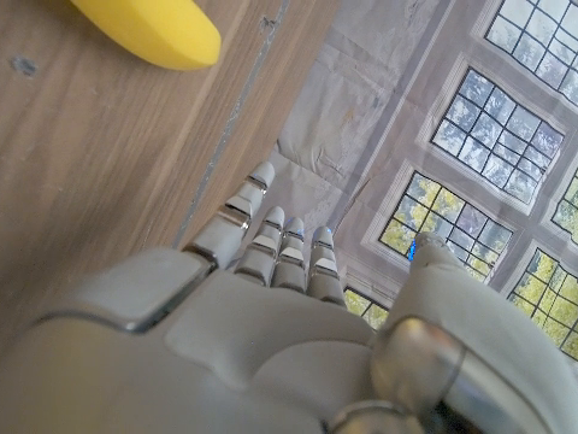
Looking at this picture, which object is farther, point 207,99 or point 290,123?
point 290,123

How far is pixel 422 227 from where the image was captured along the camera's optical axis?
0.551 metres

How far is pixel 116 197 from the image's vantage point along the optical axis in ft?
0.633

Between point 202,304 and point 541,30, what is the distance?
0.817 m

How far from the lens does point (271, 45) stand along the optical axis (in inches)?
12.74

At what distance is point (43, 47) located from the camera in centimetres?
11.7

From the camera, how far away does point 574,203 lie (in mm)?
541

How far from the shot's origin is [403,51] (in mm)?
547

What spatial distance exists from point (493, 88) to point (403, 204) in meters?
0.294

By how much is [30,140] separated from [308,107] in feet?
1.645

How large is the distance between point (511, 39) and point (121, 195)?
0.747 meters

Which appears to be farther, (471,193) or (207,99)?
(471,193)

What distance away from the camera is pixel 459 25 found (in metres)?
0.534

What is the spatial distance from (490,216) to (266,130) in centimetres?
50.5

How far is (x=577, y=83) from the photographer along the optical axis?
52.9 centimetres

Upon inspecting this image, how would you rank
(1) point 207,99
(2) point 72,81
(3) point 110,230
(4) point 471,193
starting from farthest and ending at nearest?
(4) point 471,193, (1) point 207,99, (3) point 110,230, (2) point 72,81

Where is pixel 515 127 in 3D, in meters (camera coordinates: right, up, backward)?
(0.492, 0.179, -0.535)

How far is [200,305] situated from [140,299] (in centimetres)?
1.3

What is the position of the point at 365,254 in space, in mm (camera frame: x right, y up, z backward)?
(170, -77, -568)

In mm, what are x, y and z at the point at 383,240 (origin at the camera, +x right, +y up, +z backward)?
(208, -48, -561)

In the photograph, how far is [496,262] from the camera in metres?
0.549

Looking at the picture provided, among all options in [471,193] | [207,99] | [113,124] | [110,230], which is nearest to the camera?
[113,124]
